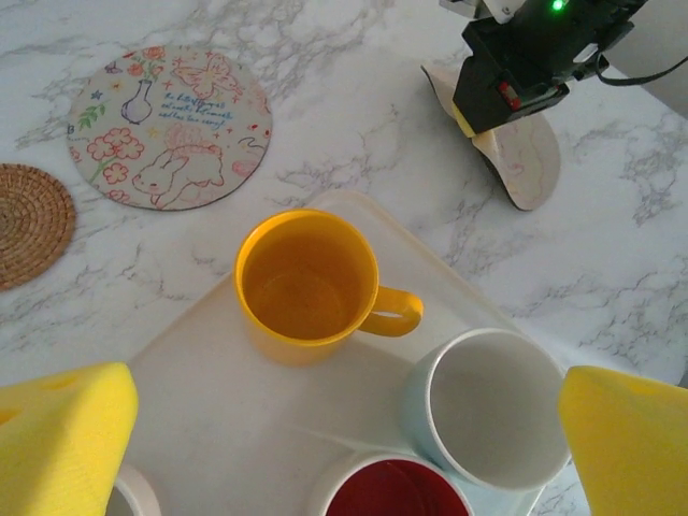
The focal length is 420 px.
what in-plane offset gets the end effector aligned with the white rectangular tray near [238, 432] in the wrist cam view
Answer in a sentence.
The horizontal and vertical correction to target the white rectangular tray near [238, 432] is 2.9 inches to the left and 6.8 inches down.
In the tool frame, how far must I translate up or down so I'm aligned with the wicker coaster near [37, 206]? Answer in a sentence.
The gripper's vertical error to the wicker coaster near [37, 206], expressed in its own frame, is 2.1 inches down.
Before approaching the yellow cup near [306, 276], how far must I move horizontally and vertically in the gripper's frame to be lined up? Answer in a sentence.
The alignment correction needed for the yellow cup near [306, 276] in the gripper's frame is 1.3 inches to the left and 4.0 inches down.
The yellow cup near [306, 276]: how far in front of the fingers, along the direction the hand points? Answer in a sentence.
Counting only the direction the gripper points, the yellow cup near [306, 276] is ahead of the jaw tips by 8.1 inches.
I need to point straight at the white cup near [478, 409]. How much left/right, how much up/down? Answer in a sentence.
The sideways and vertical offset from the gripper's axis to the white cup near [478, 409] is 3.7 inches to the right and 6.6 inches down.
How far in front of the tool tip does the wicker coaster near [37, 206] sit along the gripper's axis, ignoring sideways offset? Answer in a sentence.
The approach-axis offset between the TCP and the wicker coaster near [37, 206] is 8.9 inches.
